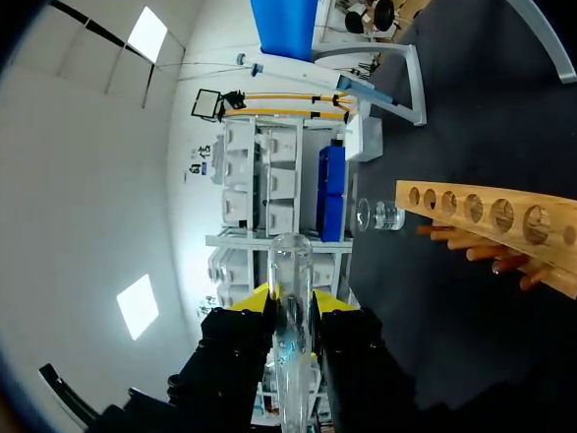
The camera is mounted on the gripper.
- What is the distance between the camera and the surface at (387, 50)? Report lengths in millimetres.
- 244 millimetres
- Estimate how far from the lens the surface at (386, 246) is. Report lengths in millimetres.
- 433 millimetres
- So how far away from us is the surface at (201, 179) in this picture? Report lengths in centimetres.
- 234.4 centimetres
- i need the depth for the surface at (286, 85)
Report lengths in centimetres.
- 209.3 centimetres
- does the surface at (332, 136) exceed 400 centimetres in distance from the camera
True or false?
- False
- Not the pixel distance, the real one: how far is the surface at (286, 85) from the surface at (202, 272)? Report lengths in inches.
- 101.9 inches
